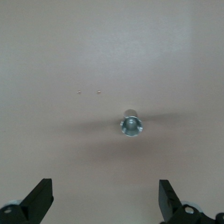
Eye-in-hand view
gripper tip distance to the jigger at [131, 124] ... 10 in
